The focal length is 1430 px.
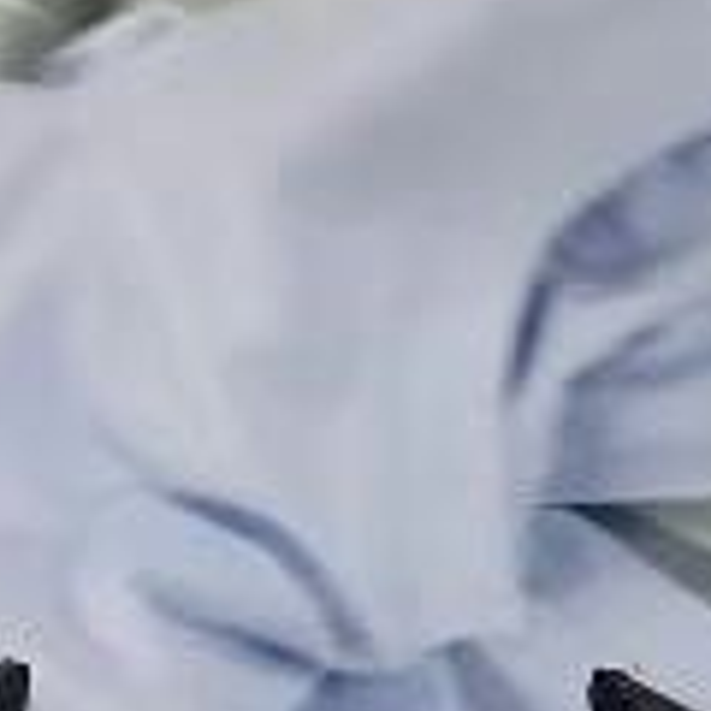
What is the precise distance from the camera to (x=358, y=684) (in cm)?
31.2

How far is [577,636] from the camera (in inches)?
12.09

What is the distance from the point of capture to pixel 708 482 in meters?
0.301

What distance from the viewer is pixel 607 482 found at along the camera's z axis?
11.69 inches

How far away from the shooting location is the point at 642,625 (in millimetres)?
306

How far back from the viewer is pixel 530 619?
0.310m

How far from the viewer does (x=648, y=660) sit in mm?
304
